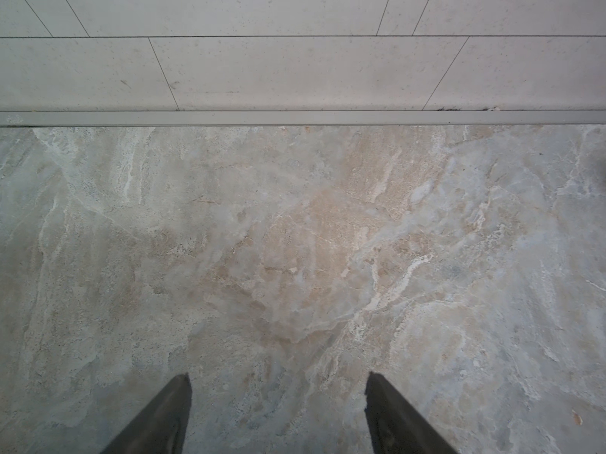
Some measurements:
- the point at (x=238, y=274) distance from viewpoint: 251 mm.
- Distance (the point at (x=366, y=41), the point at (x=391, y=169)): 126 mm.
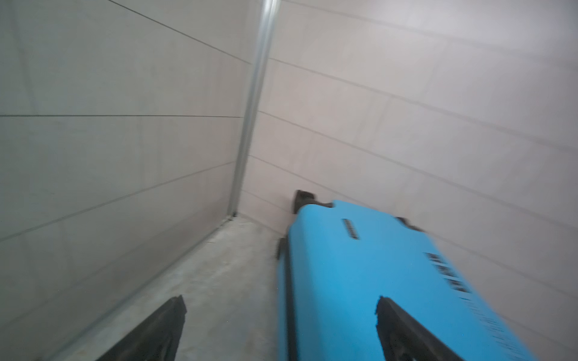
- the point at (x=44, y=250) distance from viewpoint: 268 mm.
- Distance (the point at (x=336, y=176), the point at (x=256, y=300)): 370 mm.
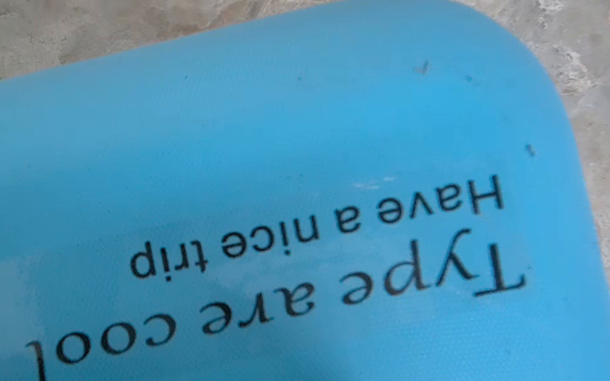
- the point at (x=534, y=267) distance from viewpoint: 114 mm.
- Distance (the point at (x=293, y=217), the point at (x=119, y=226)): 38 mm.
